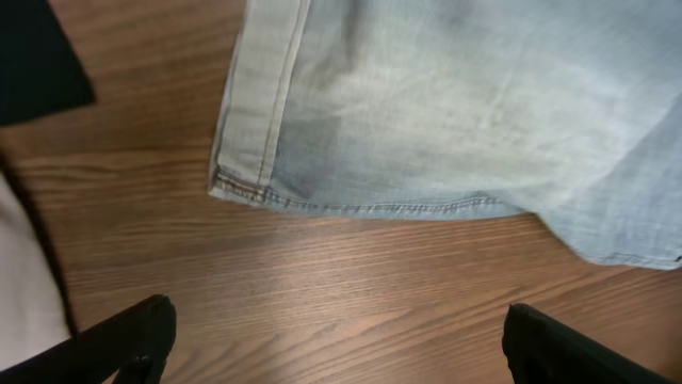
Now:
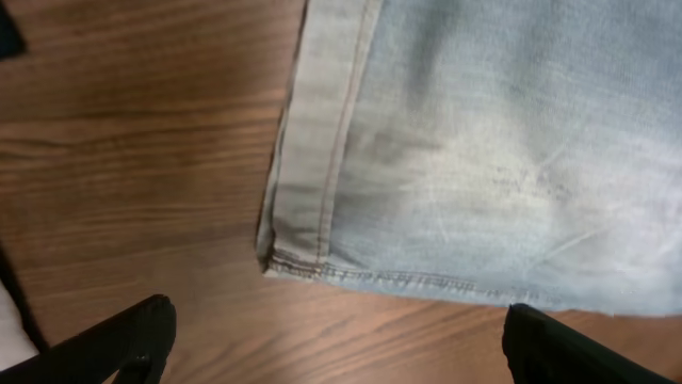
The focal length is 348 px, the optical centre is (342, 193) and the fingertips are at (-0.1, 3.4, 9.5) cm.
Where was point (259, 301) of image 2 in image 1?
[260, 304]
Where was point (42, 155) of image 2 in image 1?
[96, 178]
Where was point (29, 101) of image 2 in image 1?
[92, 138]
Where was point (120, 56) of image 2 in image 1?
[164, 105]
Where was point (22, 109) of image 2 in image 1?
[86, 143]
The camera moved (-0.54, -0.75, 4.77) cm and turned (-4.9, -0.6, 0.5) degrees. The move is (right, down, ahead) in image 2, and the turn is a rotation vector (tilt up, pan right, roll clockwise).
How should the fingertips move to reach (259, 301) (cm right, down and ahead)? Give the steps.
Same point in image 1: (260, 304)
Lens distortion: small
With the camera's turn undone = (260, 304) rotated by (4.9, 0.6, -0.5) degrees = (267, 272)
Parallax in y = 272 − 301 = -29 px
Pixels from centre = 272 − 193 = 79 px
Depth = (focal length × move down − pixels from centre × move ahead) ÷ parallax = (348 × (-0.75) − 79 × 4.77) ÷ (-29) = (-261 − 376.83) ÷ (-29) = -637.83 ÷ (-29) = 22.0 cm
Right of the camera = (x − centre x) × depth ÷ focal length = (259 − 342) × 22.0 ÷ 348 = -5.2 cm
Down from the camera = (y − centre y) × depth ÷ focal length = (301 − 193) × 22.0 ÷ 348 = 6.8 cm
From the fingertips = (right, down, depth) − fingertips = (-5.2, 6.8, 22.0) − (-0.1, 3.4, 9.5) = (-5.1, 3.4, 12.5) cm
If I closed now, would that point be between the fingertips? no
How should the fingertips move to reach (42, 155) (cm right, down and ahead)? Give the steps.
Same point in image 1: (96, 178)
Lens distortion: small
With the camera's turn undone = (96, 178) rotated by (4.9, 0.6, -0.5) degrees = (99, 150)
Parallax in x = 99 − 42 = 57 px
Pixels from centre = 99 − 342 = -243 px
Depth = (focal length × move right − pixels from centre × move ahead) ÷ parallax = (348 × (-0.54) − (-243) × 4.77) ÷ 57 = (-187.92 − (-1159.11)) ÷ 57 = 971.19 ÷ 57 = 17.0 cm
Right of the camera ≈ -14.9 cm
Down from the camera ≈ -1.9 cm
From the fingertips = (right, down, depth) − fingertips = (-14.9, -1.9, 17.0) − (-0.1, 3.4, 9.5) = (-14.8, -5.3, 7.5) cm
If I closed now, would that point be between the fingertips? no
